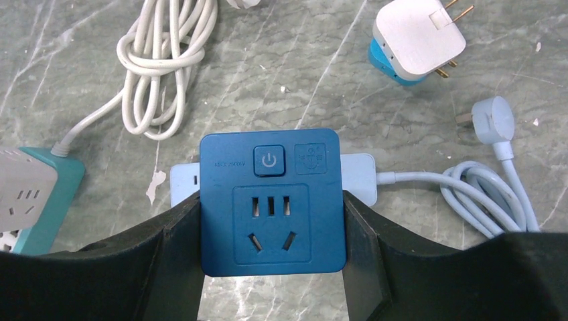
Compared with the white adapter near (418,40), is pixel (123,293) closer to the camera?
Yes.
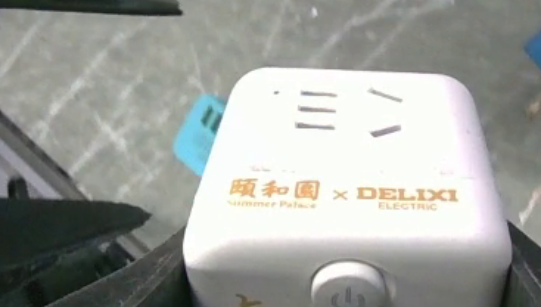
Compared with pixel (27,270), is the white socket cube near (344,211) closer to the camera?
Yes.
